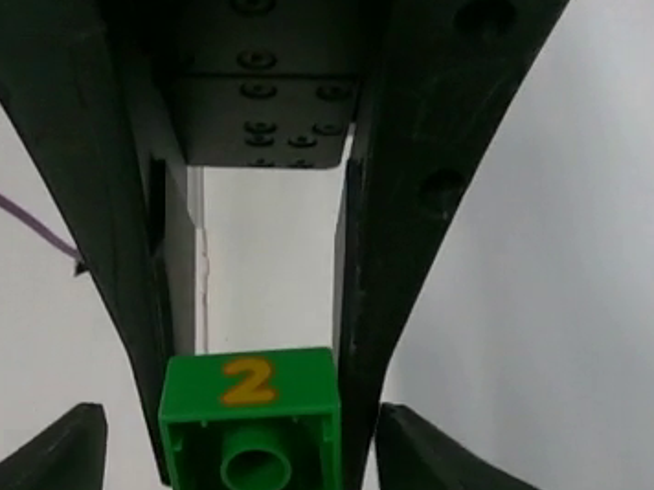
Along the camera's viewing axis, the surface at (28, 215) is twenty-five inches out.
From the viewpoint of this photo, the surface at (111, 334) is twenty-one inches away.
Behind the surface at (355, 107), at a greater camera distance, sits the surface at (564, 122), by eleven inches.
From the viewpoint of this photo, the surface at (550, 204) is seventeen inches away.
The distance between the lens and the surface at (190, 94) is six inches.
